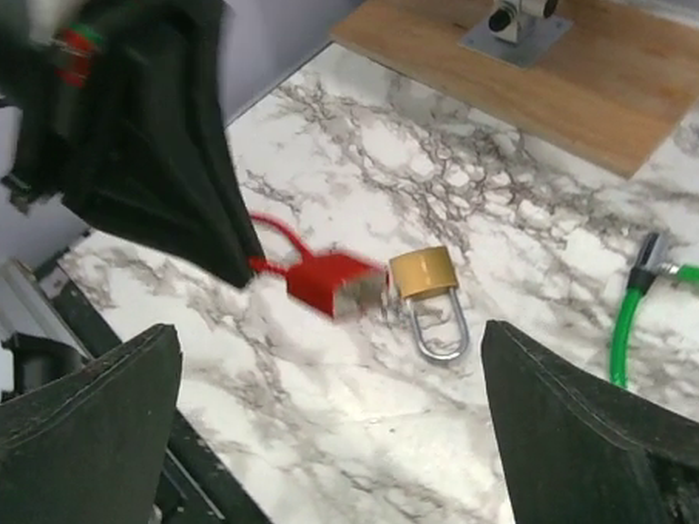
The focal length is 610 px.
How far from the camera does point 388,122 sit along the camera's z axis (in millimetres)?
706

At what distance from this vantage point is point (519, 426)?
0.381 feet

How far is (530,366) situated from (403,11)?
0.776 m

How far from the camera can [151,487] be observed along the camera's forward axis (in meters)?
0.128

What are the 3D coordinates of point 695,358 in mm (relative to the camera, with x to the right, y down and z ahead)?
(277, 77, 480)

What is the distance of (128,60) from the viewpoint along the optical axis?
0.193 metres

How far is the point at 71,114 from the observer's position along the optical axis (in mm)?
206

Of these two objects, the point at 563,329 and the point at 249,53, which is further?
the point at 249,53

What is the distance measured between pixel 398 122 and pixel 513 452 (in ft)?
2.019

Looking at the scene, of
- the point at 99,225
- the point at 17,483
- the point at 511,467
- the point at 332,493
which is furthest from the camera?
the point at 332,493

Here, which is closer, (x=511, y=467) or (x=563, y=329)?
(x=511, y=467)

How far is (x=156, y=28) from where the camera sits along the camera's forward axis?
0.199m

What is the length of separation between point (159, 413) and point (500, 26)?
2.190 feet

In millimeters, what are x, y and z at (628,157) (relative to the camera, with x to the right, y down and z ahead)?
(274, -102, 590)

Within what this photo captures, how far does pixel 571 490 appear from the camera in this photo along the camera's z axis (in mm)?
90

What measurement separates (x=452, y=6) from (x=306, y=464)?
59.7 cm

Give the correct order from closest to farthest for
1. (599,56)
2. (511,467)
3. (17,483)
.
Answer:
(17,483) → (511,467) → (599,56)

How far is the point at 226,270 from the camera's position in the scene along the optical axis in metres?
0.273

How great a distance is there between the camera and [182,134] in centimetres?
22.8

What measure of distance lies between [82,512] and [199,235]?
175 mm

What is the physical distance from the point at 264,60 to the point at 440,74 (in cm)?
25.1

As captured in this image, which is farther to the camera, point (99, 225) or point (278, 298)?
point (278, 298)

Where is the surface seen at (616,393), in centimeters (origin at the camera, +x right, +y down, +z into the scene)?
(4.3, 2.1, 9.6)
